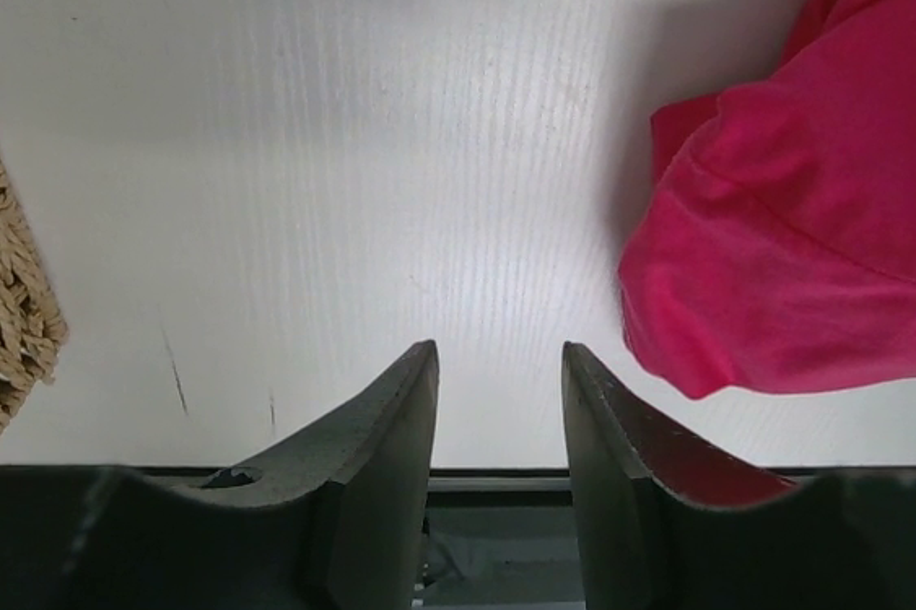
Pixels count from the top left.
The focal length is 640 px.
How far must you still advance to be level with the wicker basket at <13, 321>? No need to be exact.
5 cm.
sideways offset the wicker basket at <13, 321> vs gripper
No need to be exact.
Left 17 cm.
